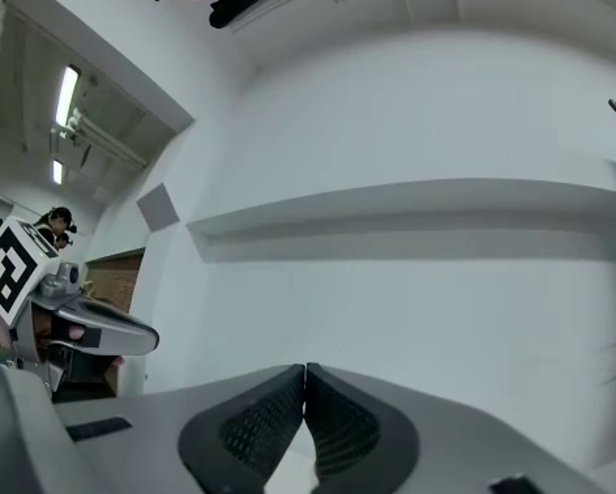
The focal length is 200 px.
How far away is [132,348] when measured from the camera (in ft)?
0.426

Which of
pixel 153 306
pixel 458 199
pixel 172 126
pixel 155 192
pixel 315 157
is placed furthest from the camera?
pixel 172 126

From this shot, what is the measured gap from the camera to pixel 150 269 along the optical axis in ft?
2.876

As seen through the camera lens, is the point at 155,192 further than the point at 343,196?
Yes

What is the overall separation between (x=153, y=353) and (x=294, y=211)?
0.870m

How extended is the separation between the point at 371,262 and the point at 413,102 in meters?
0.598

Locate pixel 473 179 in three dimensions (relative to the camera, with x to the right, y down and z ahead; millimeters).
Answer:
(411, -179, 402)

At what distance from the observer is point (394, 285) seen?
21.31 inches

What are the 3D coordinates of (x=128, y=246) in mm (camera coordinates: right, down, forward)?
(-1647, -46, 1454)

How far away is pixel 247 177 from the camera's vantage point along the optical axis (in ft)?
2.619

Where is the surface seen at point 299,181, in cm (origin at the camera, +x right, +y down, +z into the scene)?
(-2.8, -22.0, 64.5)

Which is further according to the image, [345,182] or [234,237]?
[234,237]

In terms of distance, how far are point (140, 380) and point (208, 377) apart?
33.9cm

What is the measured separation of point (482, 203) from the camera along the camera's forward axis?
1.517ft

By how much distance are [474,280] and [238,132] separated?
130.0cm

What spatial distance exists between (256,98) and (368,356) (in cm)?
160.4

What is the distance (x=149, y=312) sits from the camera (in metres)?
0.738

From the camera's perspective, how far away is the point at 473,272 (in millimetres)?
453

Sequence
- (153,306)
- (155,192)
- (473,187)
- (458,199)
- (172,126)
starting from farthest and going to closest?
(172,126)
(155,192)
(153,306)
(458,199)
(473,187)

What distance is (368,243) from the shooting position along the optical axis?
0.627 m

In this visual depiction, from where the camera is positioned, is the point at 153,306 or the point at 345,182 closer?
the point at 345,182

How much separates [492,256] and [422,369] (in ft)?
1.237

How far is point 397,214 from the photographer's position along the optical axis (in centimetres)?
61.6
